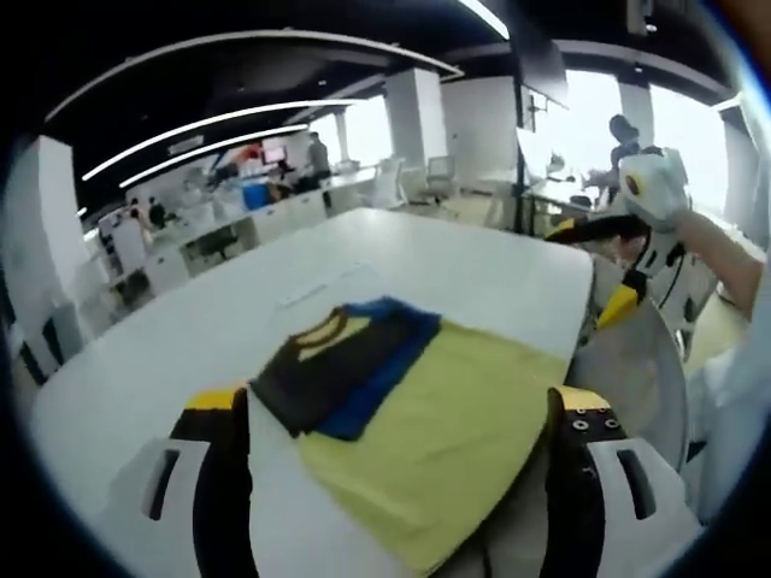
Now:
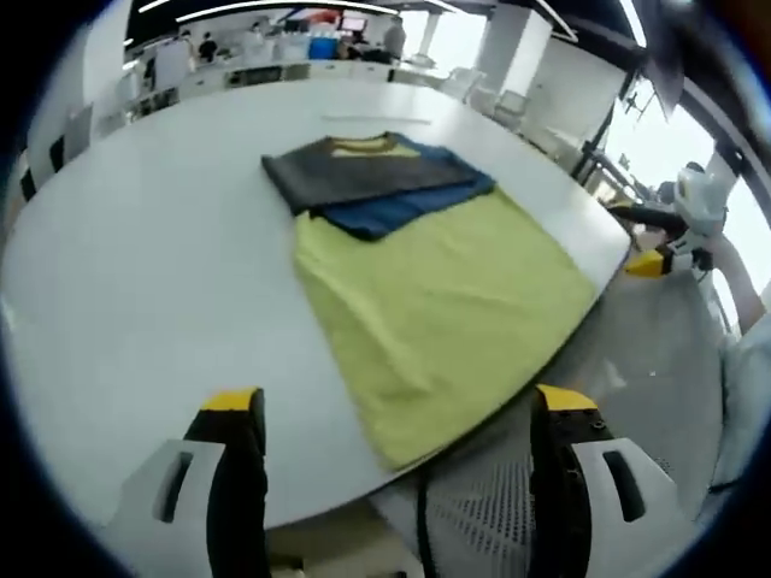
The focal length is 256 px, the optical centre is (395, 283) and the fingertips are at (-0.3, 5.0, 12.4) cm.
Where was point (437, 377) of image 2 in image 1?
[434, 516]
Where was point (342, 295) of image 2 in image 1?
[352, 489]
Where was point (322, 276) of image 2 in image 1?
[333, 481]
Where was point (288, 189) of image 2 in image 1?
[281, 415]
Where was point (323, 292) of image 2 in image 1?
[338, 490]
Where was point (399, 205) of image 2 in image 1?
[366, 392]
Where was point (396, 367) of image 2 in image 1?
[404, 520]
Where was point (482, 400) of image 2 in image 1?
[472, 517]
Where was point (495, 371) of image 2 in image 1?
[478, 494]
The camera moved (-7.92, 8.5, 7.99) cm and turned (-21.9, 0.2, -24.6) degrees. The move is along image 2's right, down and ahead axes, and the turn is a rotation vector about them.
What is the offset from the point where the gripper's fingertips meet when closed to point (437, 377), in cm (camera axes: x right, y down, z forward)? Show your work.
Match in image 1: (434, 516)
Lens distortion: too large to triangulate
Estimated depth ≈ 17.8 cm
Right of the camera ≈ 3.1 cm
Down from the camera ≈ 6.9 cm
From the fingertips = (right, down, depth) - fingertips = (3.1, 6.9, 17.8) - (-0.3, 5.0, 12.4) = (3.4, 1.9, 5.4) cm
Between the fingers? no
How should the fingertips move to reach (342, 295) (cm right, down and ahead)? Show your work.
Match in image 1: (352, 489)
Lens distortion: too large to triangulate
Estimated depth ≈ 19.5 cm
Right of the camera = (x - centre x) × depth / focal length = (342 - 395) × 19.5 / 256 = -4.0 cm
Down from the camera = (y - centre y) × depth / focal length = (295 - 283) × 19.5 / 256 = 0.9 cm
From the fingertips = (right, down, depth) - fingertips = (-4.0, 0.9, 19.5) - (-0.3, 5.0, 12.4) = (-3.7, -4.1, 7.1) cm
Between the fingers? no
